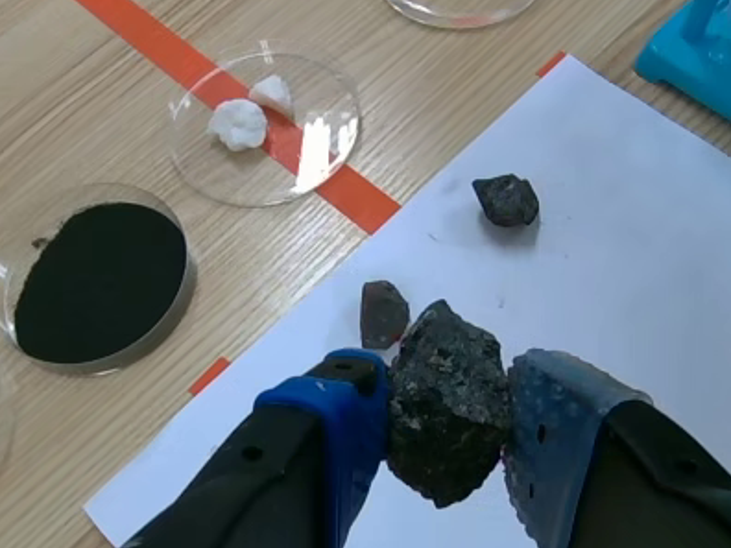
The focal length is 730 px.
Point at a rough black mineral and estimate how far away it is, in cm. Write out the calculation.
Location: (451, 392)
Edges: (389, 403), (507, 405)
Span in the image = √((507 − 389)² + (405 − 403)²) = 118 px
Physical span ≈ 2.2 cm
Depth = focal length × physical span / span in the image = 730 × 2.2 / 118 = 13.6 cm
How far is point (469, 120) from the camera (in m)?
0.327
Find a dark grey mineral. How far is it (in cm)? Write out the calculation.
Location: (384, 318)
Edges: (384, 281), (384, 349)
Span in the image = 349 − 281 = 68 px
Physical span ≈ 2.7 cm
Depth = focal length × physical span / span in the image = 730 × 2.7 / 68 = 29.0 cm
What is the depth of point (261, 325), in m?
0.296
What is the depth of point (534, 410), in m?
0.129
